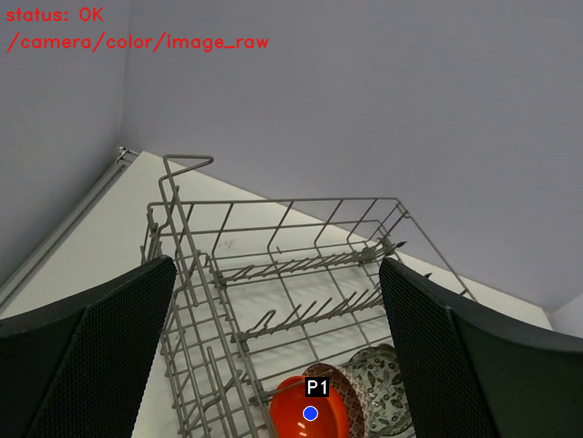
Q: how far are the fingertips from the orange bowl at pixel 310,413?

around 15.2 inches

